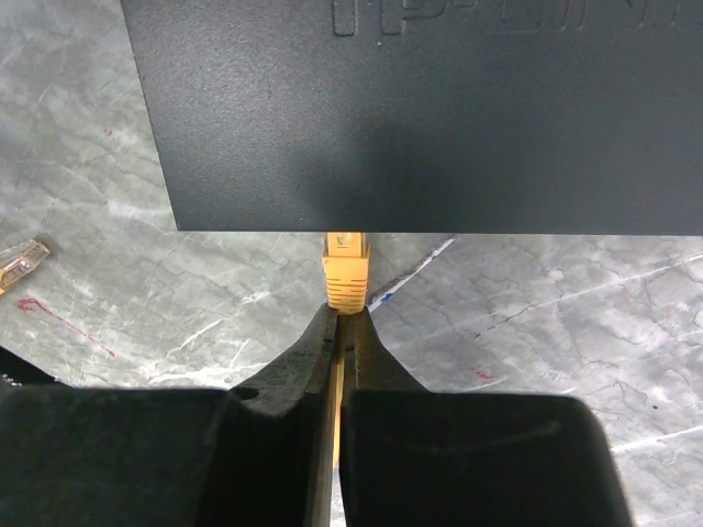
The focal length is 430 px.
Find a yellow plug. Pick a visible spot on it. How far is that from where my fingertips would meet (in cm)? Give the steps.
Where the fingertips would meet: pixel (344, 314), depth ~ 14.9 cm
Yellow plug: pixel (345, 258), depth ~ 12.5 cm
Ahead = object depth - fingertip depth = 12.5 - 14.9 = -2.4 cm
Right of the fingertips ~ 0.1 cm
Down from the fingertips ~ -1.9 cm
Total distance = sqrt(ahead**2 + right**2 + down**2) = sqrt((-2.4)**2 + 0.1**2 + (-1.9)**2) = 3.1 cm
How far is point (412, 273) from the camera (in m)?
0.141
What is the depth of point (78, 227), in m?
0.145
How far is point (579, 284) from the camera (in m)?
0.138
